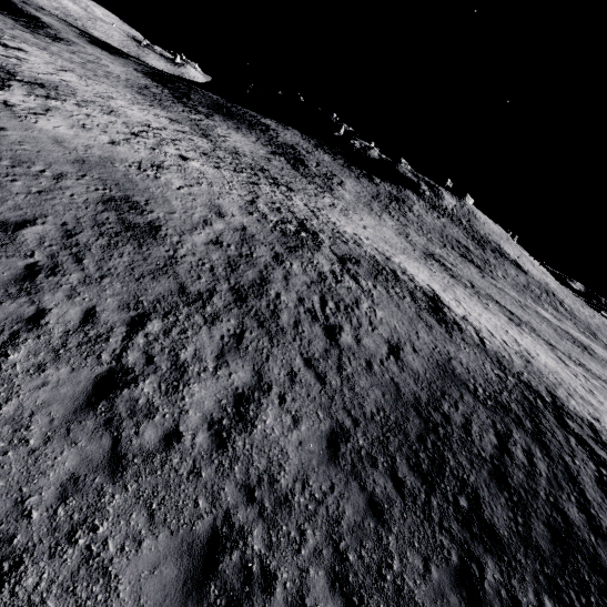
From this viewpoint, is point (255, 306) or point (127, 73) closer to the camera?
point (255, 306)

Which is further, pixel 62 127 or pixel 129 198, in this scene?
pixel 62 127

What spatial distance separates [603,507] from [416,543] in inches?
331

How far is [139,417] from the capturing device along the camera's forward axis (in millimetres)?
7503

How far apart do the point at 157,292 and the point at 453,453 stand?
34.4ft

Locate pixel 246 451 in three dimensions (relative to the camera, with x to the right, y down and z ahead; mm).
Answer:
(-1320, 3422, 8031)

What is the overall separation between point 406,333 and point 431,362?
6.09 ft

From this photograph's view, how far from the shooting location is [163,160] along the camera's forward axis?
20616 millimetres

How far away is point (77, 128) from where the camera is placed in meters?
17.9

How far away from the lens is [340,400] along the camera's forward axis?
1083 centimetres

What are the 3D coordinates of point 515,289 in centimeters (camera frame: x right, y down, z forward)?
(3327, -215, 5751)

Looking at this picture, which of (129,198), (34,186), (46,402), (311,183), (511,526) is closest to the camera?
(46,402)

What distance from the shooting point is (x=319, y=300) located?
50.6 feet

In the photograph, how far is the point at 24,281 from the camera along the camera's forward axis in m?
8.85

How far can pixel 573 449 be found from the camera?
14316 millimetres

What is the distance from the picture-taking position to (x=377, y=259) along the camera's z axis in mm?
26426

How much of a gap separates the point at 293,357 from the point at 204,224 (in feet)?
27.1

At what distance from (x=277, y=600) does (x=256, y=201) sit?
69.4 ft

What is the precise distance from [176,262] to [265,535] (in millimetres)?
9274

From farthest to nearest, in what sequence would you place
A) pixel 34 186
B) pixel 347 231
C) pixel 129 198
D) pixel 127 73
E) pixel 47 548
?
pixel 127 73 > pixel 347 231 > pixel 129 198 > pixel 34 186 > pixel 47 548

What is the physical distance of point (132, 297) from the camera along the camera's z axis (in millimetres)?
10194

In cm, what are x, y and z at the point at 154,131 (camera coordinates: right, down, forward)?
(-1078, -1237, 2573)

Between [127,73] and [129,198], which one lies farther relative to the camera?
[127,73]
